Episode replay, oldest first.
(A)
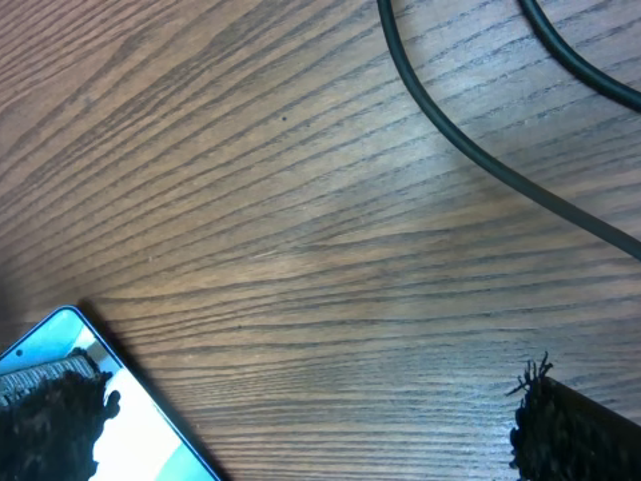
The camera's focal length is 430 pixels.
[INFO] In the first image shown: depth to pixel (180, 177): 8 inches.
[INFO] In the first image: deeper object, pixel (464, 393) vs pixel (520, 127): Pixel (464, 393).
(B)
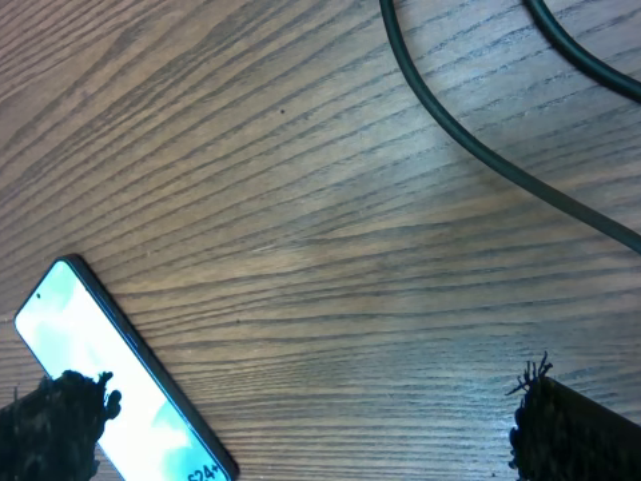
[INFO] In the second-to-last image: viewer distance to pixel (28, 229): 10 inches.
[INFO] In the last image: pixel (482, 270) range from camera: 7 inches.
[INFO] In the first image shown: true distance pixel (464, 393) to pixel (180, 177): 6 inches.
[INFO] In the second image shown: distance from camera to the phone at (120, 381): 9 inches.
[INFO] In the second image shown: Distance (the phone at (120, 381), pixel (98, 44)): 7 inches.
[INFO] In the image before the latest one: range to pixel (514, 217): 6 inches.
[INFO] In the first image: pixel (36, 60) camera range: 9 inches.
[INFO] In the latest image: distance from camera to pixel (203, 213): 8 inches.
